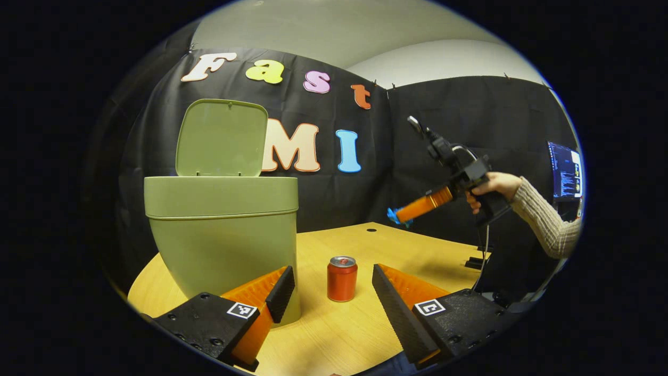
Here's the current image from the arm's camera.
the red pop can at x=342, y=278 depth estimate (cm) ... 25.4
sensor-to-surface at x=250, y=205 distance (cm) ... 14.5
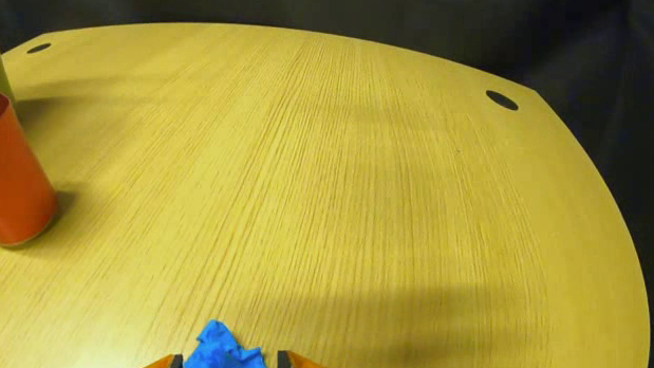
the wooden table at x=343, y=175 depth estimate (cm) ... 25.3
sensor-to-surface at x=304, y=320 distance (cm) ... 15.8
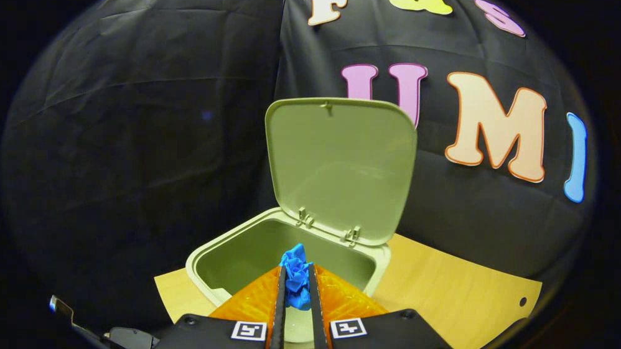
the crumpled paper at x=295, y=278 depth estimate (cm) ... 12.4
sensor-to-surface at x=213, y=244 distance (cm) ... 22.6
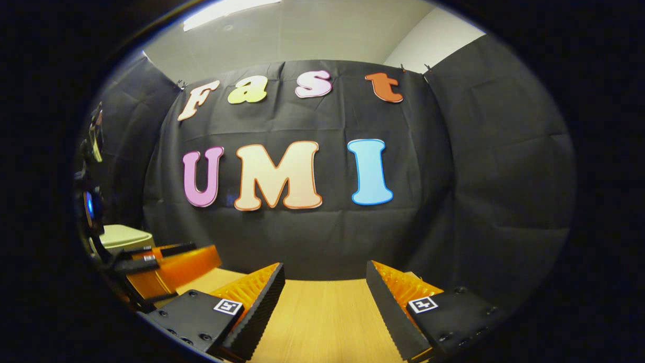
the table at x=326, y=321 depth estimate (cm) ... 29.9
sensor-to-surface at x=447, y=252 distance (cm) ... 54.8
